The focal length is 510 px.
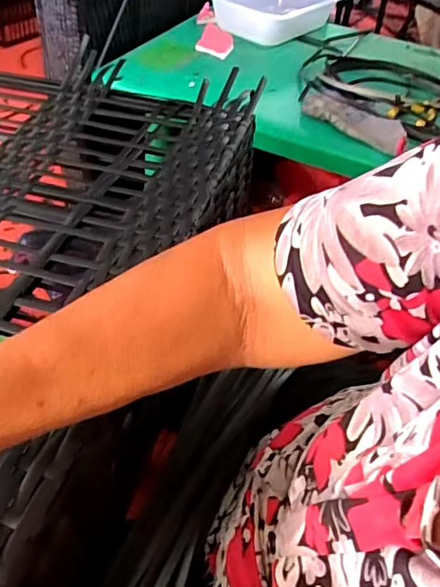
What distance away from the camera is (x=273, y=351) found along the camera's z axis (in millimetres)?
314

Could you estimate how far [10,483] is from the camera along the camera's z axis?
0.962ft

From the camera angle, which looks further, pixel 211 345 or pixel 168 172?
pixel 168 172

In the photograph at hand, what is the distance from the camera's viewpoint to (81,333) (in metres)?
0.259

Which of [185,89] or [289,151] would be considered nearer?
[289,151]

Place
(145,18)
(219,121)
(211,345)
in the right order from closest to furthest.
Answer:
(211,345) < (219,121) < (145,18)

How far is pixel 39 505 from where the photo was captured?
28.6cm

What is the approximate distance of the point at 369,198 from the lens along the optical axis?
0.805 ft

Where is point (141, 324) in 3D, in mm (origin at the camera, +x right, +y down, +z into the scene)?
(-42, 16, 271)

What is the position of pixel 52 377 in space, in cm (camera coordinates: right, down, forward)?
(-8.4, 4.2, 25.4)

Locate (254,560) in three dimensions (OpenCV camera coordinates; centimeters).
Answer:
(2.5, 19.2, 37.3)

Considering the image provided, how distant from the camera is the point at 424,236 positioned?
0.227m

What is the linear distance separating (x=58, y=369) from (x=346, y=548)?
163 millimetres

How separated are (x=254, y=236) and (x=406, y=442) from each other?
0.443ft

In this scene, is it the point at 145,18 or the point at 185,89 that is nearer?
the point at 185,89

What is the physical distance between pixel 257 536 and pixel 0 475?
191mm

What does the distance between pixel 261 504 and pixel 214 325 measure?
171 mm

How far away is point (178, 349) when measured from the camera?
0.287 m

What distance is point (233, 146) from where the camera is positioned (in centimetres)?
56.2

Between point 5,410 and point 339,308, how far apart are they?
174mm

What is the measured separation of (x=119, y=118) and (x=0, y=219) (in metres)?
0.212

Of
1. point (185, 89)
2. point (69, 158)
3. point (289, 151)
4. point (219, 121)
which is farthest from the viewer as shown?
point (185, 89)

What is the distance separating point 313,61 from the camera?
1.016 meters
